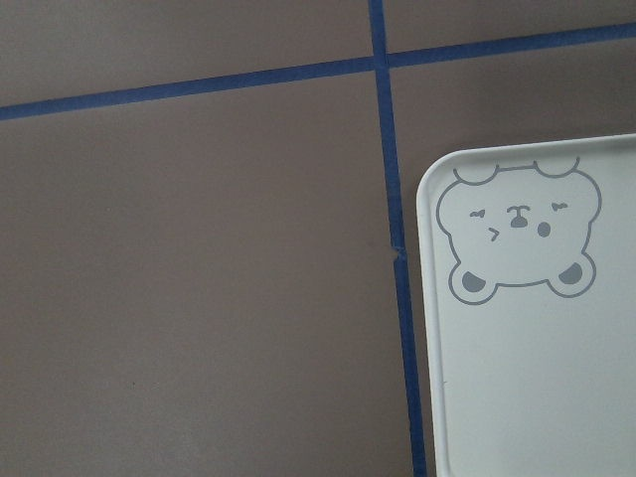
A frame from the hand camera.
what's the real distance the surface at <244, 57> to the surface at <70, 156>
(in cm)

Best guess: 15.2 cm.

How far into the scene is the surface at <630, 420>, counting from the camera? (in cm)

Around 33.4 cm.

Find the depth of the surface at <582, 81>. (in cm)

Somewhere near 31.4 cm.

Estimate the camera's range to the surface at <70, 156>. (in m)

The camera is 0.349 m from the surface at <70, 156>.

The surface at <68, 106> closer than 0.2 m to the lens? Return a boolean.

false

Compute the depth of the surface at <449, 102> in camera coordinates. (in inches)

12.7 in or so.

